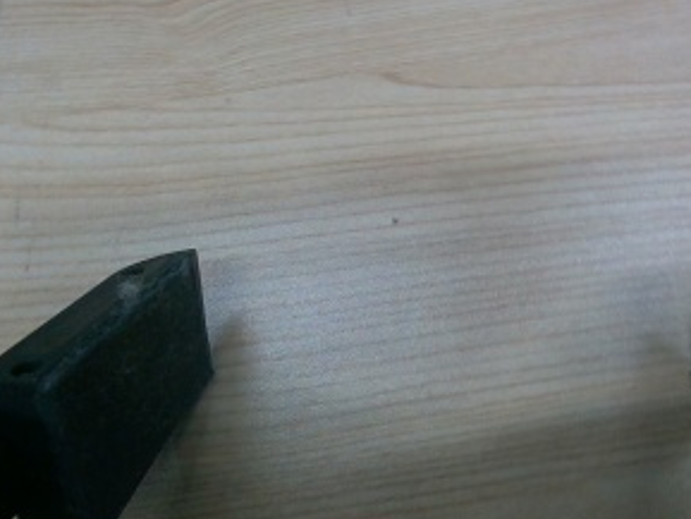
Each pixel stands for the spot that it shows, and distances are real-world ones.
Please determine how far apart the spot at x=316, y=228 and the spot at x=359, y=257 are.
0.012 m.
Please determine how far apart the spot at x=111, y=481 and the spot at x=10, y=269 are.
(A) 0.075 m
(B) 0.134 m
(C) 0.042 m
A
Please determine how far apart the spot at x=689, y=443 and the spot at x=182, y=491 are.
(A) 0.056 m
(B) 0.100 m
B
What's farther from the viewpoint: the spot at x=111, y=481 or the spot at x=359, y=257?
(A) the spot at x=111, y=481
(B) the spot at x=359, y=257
B
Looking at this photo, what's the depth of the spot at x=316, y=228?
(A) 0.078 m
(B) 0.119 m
B
